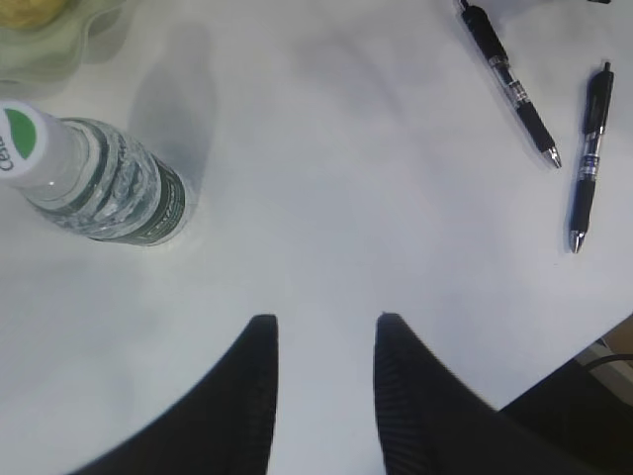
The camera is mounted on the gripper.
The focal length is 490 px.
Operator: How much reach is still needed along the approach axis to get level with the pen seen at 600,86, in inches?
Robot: Around 11.1in
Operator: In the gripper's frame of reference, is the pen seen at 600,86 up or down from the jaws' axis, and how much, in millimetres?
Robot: 34mm up
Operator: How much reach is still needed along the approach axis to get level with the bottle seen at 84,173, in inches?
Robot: Around 4.6in
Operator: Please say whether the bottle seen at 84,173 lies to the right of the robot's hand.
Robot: No
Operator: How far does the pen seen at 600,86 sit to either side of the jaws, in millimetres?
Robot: 209mm to the right
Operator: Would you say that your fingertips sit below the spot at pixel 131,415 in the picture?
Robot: No
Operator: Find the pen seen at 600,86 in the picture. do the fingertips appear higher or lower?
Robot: Lower
